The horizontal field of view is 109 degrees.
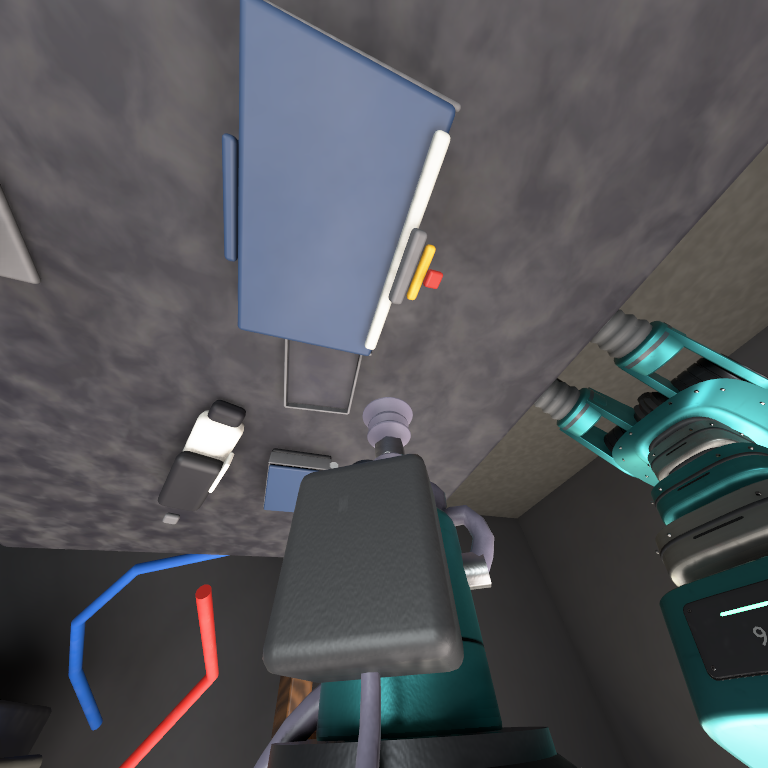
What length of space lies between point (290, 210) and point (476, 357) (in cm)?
24.8

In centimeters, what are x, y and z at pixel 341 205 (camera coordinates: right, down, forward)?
(-2.7, -11.5, 17.5)

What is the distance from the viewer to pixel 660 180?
230 mm

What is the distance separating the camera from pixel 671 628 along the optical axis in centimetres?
30.4

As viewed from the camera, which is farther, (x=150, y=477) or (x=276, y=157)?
(x=150, y=477)

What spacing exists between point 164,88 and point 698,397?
0.77 m

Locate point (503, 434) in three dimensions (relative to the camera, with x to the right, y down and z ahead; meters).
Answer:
(0.191, 0.081, 0.432)

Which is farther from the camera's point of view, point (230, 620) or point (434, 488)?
point (230, 620)

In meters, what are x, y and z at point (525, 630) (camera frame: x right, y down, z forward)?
(0.899, 1.567, 1.720)

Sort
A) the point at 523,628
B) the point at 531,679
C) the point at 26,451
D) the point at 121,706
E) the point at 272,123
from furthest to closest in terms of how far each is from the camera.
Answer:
1. the point at 523,628
2. the point at 531,679
3. the point at 121,706
4. the point at 26,451
5. the point at 272,123

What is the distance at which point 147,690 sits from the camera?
3.623 ft

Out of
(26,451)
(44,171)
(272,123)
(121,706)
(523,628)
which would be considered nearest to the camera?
(272,123)

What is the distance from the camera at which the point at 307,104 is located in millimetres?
145

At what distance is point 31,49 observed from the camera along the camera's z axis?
163mm

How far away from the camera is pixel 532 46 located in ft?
0.58

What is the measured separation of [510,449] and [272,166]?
73.45 inches

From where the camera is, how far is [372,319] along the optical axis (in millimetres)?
229

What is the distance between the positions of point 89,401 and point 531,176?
527 mm

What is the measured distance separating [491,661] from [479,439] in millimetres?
1915

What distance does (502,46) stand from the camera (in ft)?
0.58

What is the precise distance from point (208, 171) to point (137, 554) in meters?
1.96

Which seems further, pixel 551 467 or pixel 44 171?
pixel 551 467

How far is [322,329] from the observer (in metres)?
0.23
